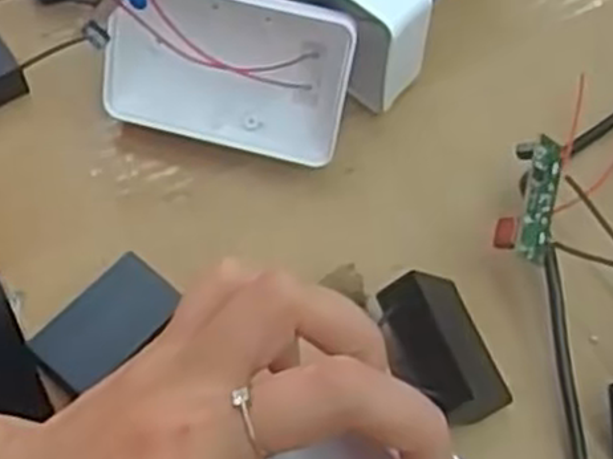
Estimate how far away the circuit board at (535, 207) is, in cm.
33.9
